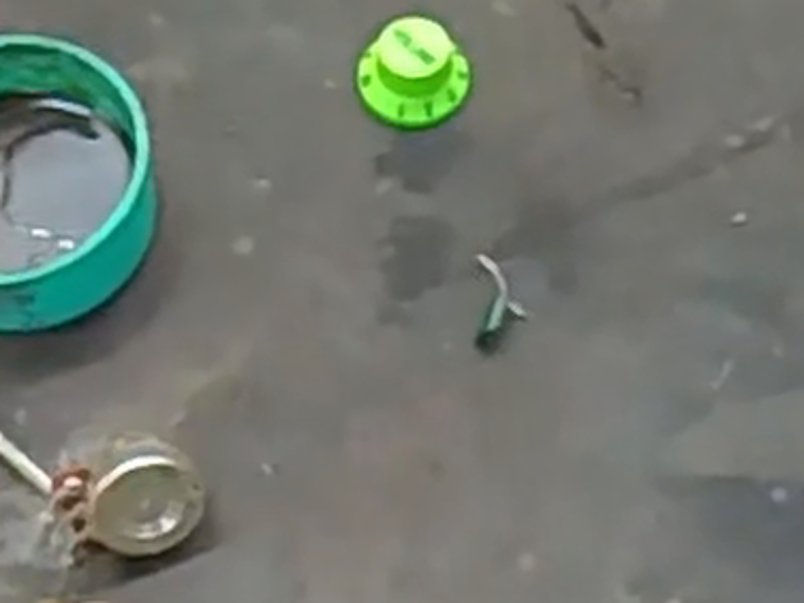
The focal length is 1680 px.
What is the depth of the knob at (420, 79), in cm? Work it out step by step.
Edge pixels: (354, 72), (472, 72)
Actual size ≈ 2.7 cm
Size in pixels = 472 - 354 = 118 px
Depth = focal length · actual size / size in pixels = 1680 · 2.7 / 118 = 38.4 cm
